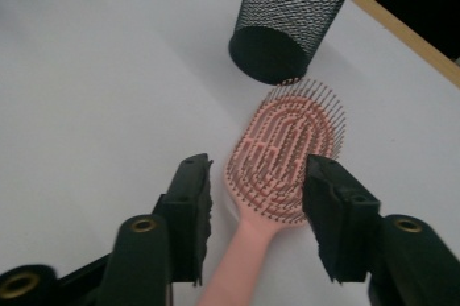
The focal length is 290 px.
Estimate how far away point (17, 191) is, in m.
0.167
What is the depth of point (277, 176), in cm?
20.0
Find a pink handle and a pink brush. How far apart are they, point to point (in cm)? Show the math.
Pink handle: at (224, 301), depth ≈ 13.9 cm
Pink brush: at (295, 128), depth ≈ 23.1 cm
Difference in the image plane ≈ 10.8 cm
Depth difference = 23.1 - 13.9 = 9.2 cm
Straight-line distance = sqrt(difference in the image plane^2 + depth difference^2) = sqrt(10.8^2 + 9.2^2) = 14.2 cm
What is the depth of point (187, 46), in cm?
27.1
